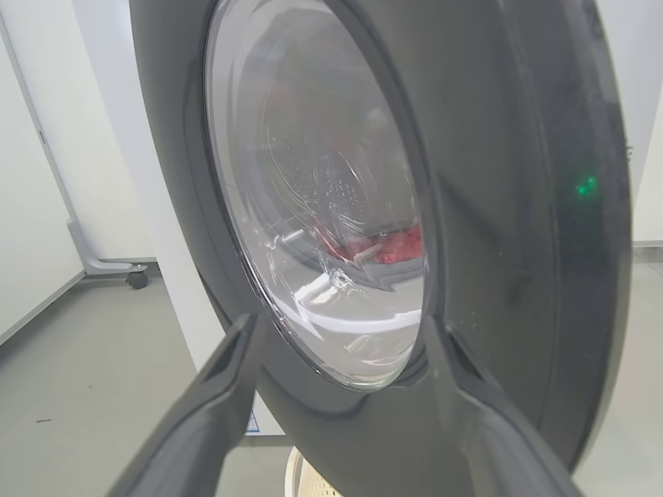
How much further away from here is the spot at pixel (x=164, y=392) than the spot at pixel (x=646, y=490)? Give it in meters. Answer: about 0.326 m
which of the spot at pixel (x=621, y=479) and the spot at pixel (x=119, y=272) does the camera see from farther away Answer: the spot at pixel (x=119, y=272)
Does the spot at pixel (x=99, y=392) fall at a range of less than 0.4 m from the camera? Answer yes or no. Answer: no
